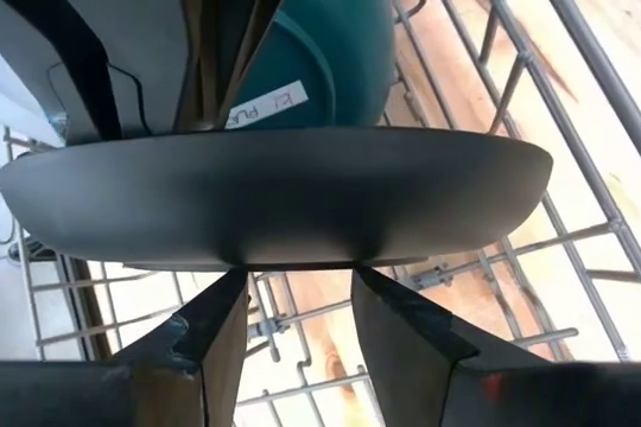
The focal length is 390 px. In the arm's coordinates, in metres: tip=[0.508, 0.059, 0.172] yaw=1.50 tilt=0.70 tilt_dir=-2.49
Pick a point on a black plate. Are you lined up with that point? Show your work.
Black plate: at (267, 196)
Spot straight below the gripper: (412, 281)
Error right in the image ≈ 0.009 m (measured parallel to the ground, though from here the point appears left of the landing spot)
Error up in the image ≈ 0.018 m
Image right, in the arm's axes = (cos(yaw), sin(yaw)) = (cos(1.50), sin(1.50)) = (0.071, 0.997)
Image up, in the arm's axes = (-sin(yaw), cos(yaw)) = (-0.997, 0.071)
Move = error right * image right + error up * image up = 0.009 * (0.071, 0.997) + 0.018 * (-0.997, 0.071) = (-0.017, 0.010) m
Target = tip + move = (0.508, 0.059) + (-0.017, 0.010) = (0.491, 0.069) m
Length of the move = sqrt((-0.017)^2 + 0.010^2) = 0.01972 m
Lined up (within 0.02 m)? 0.01972 < 0.02, so yes
